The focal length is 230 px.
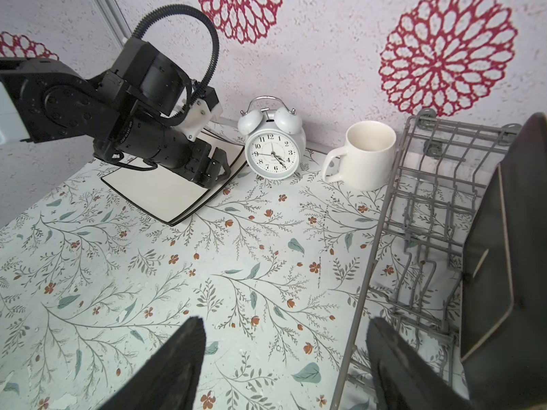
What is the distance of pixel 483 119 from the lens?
1.151ft

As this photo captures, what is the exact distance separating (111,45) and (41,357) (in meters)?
0.665

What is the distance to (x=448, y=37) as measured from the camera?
0.306 metres

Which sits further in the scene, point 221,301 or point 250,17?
point 250,17

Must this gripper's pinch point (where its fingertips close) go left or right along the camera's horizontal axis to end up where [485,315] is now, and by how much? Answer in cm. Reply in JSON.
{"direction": "right", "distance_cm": 16.5}

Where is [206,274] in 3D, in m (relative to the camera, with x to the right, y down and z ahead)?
(-0.106, 0.103, 0.375)

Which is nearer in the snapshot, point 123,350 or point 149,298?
point 123,350

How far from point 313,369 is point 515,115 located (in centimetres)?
44.9

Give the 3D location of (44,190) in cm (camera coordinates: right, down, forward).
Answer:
(-57.6, -3.4, 61.3)

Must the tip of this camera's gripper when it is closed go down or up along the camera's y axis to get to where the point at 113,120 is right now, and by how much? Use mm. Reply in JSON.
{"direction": "up", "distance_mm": 134}

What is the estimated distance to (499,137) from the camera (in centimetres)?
33.4

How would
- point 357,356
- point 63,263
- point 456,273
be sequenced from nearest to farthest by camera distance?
point 357,356
point 456,273
point 63,263

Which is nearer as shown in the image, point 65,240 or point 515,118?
point 515,118

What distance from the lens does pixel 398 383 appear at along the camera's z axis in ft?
0.251

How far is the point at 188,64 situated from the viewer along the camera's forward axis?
23.55 inches

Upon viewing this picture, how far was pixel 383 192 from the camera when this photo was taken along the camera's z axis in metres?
0.412

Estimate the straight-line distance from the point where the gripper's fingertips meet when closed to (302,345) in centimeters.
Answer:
23.5

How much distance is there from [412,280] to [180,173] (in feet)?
1.258

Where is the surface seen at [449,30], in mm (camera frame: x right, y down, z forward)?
(245, -226, 302)

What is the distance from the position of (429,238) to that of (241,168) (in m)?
0.359

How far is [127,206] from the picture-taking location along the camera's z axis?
490 mm

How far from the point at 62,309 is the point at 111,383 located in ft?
0.503

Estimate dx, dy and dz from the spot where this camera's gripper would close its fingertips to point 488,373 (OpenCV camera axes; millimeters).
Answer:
(159, 72, 73)

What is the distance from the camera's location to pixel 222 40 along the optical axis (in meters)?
0.499

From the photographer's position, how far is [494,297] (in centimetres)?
16.5

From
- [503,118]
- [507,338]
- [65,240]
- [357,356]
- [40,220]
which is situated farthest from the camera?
[40,220]

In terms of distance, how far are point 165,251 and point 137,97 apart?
242 mm
